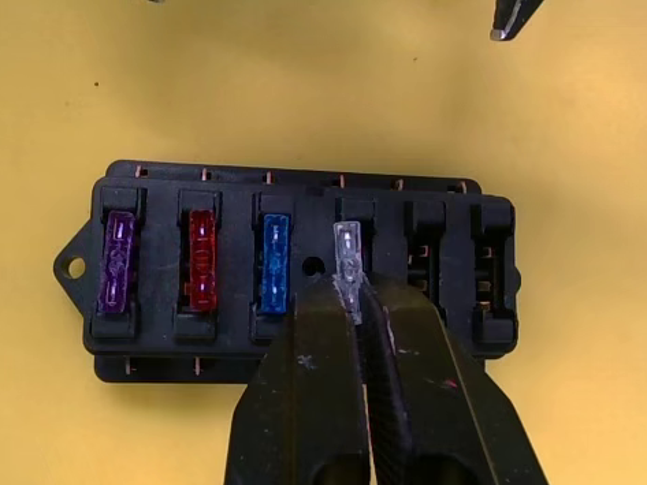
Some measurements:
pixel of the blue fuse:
(272,262)
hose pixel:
Hose not found
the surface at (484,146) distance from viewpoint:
6 inches
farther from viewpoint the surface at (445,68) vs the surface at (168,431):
The surface at (445,68)
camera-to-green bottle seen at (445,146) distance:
Not in view
